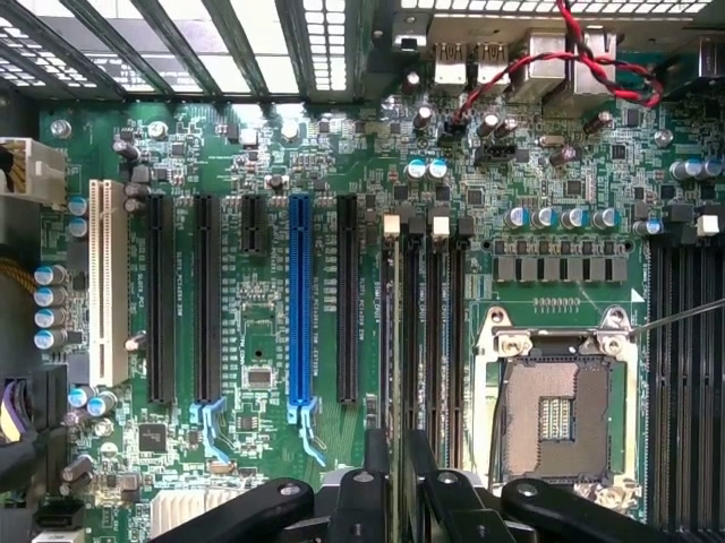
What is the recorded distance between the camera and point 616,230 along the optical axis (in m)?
0.204

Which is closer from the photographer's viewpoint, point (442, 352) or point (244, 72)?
point (244, 72)

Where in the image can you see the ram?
(395,339)

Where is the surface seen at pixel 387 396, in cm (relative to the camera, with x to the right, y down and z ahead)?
(1.2, 5.4, 20.0)

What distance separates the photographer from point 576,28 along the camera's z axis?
3.70 inches

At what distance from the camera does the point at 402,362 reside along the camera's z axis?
0.200m

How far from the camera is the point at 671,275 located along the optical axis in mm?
203

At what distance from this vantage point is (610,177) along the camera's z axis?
0.667ft

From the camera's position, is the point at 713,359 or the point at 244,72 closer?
the point at 244,72

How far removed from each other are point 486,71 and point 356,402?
152 millimetres

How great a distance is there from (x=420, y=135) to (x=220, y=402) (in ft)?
0.486

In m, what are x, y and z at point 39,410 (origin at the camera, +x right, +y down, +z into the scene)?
(-0.131, 0.054, 0.179)

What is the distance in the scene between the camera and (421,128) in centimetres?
20.0

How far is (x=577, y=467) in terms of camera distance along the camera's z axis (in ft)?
0.665

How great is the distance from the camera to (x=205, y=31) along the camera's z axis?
0.143 meters

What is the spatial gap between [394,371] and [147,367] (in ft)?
0.350

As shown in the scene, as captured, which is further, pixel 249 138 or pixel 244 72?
pixel 249 138

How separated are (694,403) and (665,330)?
3.7 centimetres
